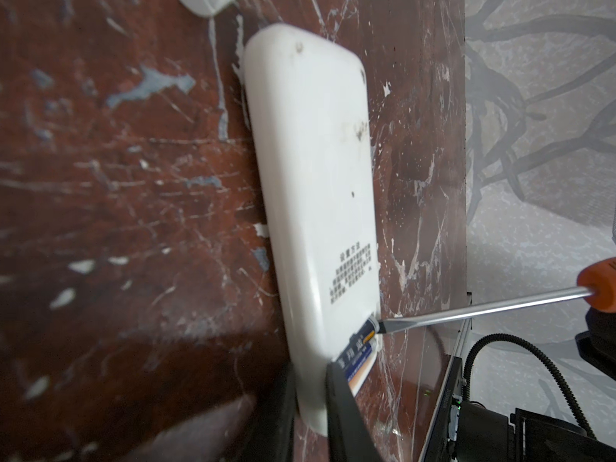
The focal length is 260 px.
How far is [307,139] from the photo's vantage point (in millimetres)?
78

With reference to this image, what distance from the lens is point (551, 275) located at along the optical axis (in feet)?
1.61

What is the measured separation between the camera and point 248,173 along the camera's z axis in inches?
3.28

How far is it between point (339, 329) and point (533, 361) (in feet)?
2.19

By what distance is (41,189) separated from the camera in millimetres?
47

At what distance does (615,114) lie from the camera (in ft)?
1.35

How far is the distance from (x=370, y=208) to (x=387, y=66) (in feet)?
0.38

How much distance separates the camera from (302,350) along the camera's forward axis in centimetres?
8.8

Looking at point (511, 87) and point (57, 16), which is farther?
point (511, 87)

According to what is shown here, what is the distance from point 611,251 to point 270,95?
0.65 m

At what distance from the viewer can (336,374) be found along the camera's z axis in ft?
0.28

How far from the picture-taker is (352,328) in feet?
0.34

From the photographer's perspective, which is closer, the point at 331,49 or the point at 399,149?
the point at 331,49

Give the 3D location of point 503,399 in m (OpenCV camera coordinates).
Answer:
(0.439, 0.353, 0.576)

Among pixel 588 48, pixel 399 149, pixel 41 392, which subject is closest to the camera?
pixel 41 392

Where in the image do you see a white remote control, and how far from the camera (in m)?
[314,159], 0.081 m

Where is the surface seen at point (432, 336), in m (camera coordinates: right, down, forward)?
(0.142, 0.112, 0.294)

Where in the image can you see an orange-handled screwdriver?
(482,308)

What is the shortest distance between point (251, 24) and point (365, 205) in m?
0.07
